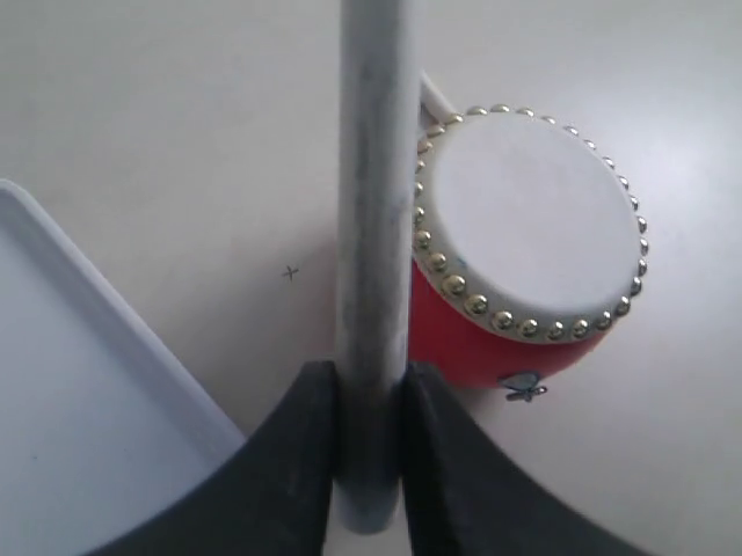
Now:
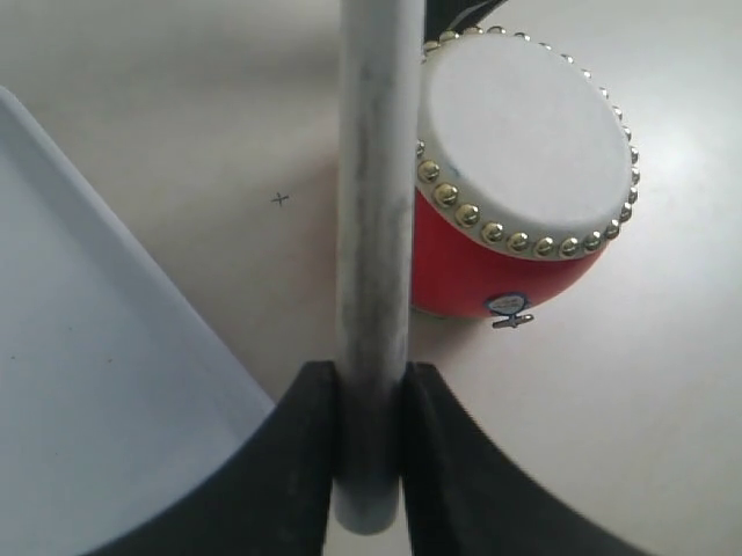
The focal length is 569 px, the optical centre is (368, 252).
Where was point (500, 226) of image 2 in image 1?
[509, 314]
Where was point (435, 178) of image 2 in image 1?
[443, 270]
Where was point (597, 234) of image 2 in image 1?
[607, 314]
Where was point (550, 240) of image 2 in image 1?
[560, 325]
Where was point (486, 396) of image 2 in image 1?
hidden
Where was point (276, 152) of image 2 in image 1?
[284, 223]
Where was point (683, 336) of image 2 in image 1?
[699, 386]
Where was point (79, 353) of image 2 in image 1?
[99, 449]
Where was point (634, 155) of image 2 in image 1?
[642, 226]
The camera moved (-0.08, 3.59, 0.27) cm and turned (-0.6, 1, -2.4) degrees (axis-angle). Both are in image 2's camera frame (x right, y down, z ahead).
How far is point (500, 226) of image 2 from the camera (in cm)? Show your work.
Same point in image 1: (509, 314)
Lens distortion: small
Without the rotation = (509, 314) rotated by (0.6, -1, 2.4) degrees = (496, 313)
Shift in y = 313 - 226 = 87 px
Pixels from centre = 313 - 252 = 61 px
Depth = (focal length * move down - pixels from centre * move ahead) / shift = (569 * 3.59 - 61 * 0.27) / 87 = (2042.71 - 16.47) / 87 = 2026.24 / 87 = 23.3 cm
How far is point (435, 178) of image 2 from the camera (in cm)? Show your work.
Same point in image 1: (443, 270)
Lens distortion: small
Without the rotation = (443, 270) rotated by (0.6, -1, 2.4) degrees = (432, 267)
Shift in y = 267 - 178 = 89 px
Pixels from centre = 267 - 252 = 15 px
Depth = (focal length * move down - pixels from centre * move ahead) / shift = (569 * 3.59 - 15 * 0.27) / 89 = (2042.71 - 4.05) / 89 = 2038.66 / 89 = 22.9 cm
